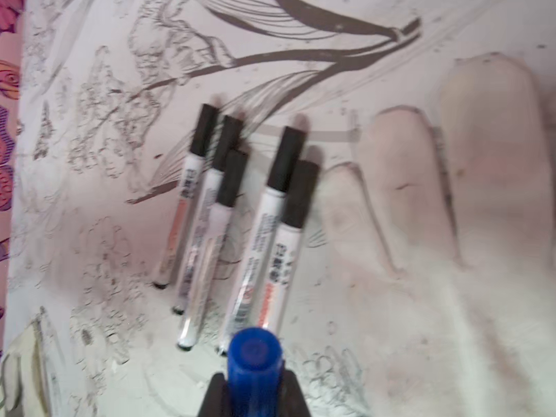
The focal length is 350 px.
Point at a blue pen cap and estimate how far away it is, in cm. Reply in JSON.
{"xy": [254, 349], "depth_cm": 8.2}
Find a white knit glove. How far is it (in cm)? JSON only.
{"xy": [512, 310], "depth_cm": 12.7}
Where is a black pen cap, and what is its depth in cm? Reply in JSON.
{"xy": [236, 158], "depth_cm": 22.0}
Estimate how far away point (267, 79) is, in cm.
21.9
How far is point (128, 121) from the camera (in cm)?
33.6
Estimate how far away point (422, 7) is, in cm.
15.8
